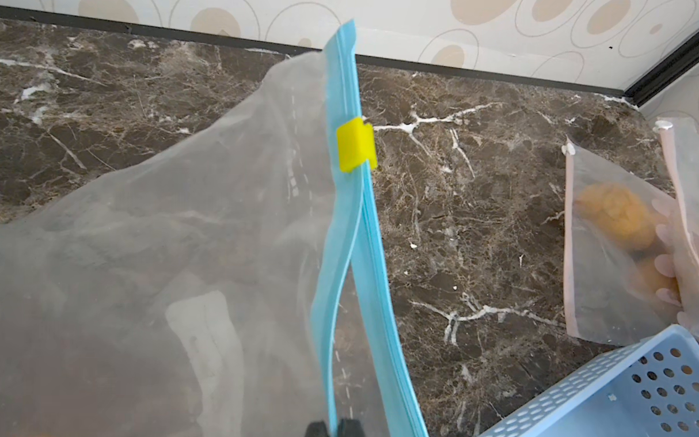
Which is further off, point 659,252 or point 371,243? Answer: point 659,252
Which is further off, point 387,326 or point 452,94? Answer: point 452,94
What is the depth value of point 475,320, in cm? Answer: 38.8 cm
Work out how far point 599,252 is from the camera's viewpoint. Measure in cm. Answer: 44.4 cm
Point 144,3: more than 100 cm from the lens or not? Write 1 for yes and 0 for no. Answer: 0
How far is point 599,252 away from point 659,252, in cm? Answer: 7.0 cm
